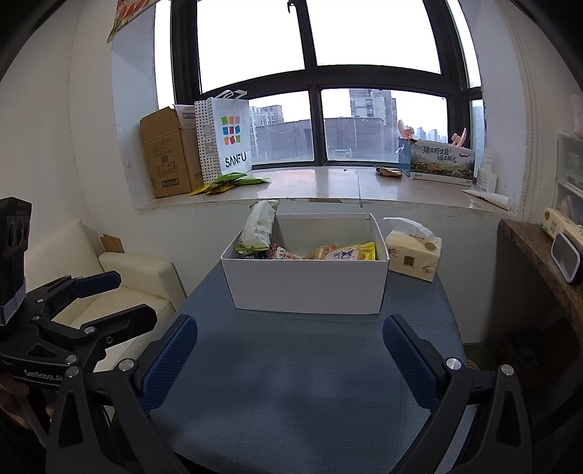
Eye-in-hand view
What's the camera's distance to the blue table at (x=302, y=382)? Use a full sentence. The estimated depth of the blue table at (x=302, y=382) from the camera is 29 centimeters.
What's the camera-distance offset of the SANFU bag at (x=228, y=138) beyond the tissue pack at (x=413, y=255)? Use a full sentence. Measured from the camera, the SANFU bag at (x=228, y=138) sits behind the tissue pack at (x=413, y=255) by 48 centimeters.
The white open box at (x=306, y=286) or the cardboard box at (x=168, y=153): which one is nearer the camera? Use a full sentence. Depth-wise, of the white open box at (x=306, y=286) and the cardboard box at (x=168, y=153), the nearer is the white open box.
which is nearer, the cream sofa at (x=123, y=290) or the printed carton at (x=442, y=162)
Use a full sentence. Of the cream sofa at (x=123, y=290) and the printed carton at (x=442, y=162), the lower depth value goes to the printed carton.
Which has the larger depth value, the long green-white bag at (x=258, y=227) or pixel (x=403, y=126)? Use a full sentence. Of the pair the long green-white bag at (x=258, y=227) and pixel (x=403, y=126), the one farther out is pixel (x=403, y=126).
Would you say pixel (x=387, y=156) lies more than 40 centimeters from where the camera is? Yes
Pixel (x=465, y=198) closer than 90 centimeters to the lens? Yes
